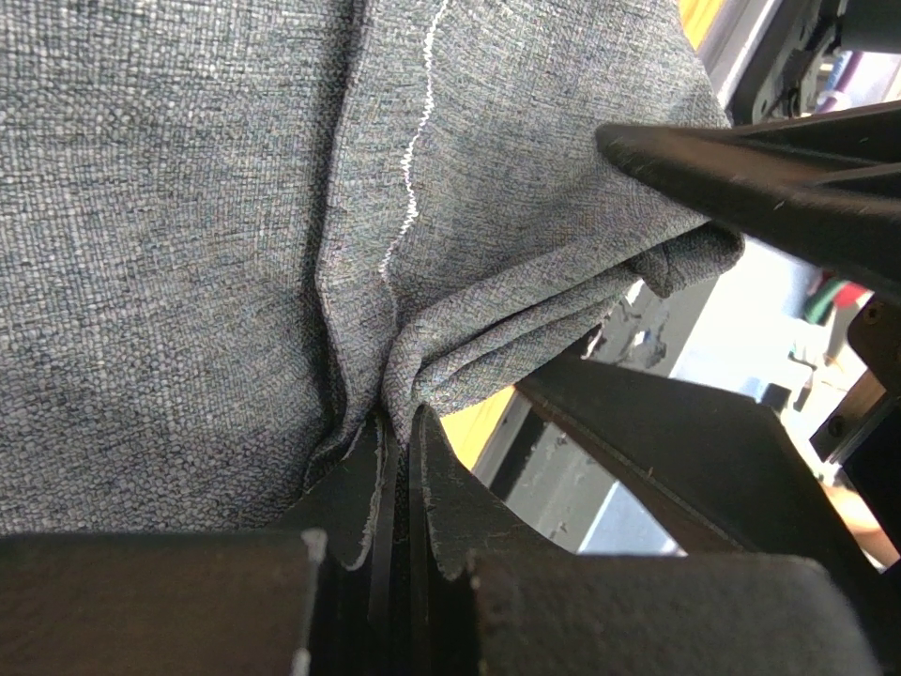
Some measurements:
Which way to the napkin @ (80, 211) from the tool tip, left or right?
left
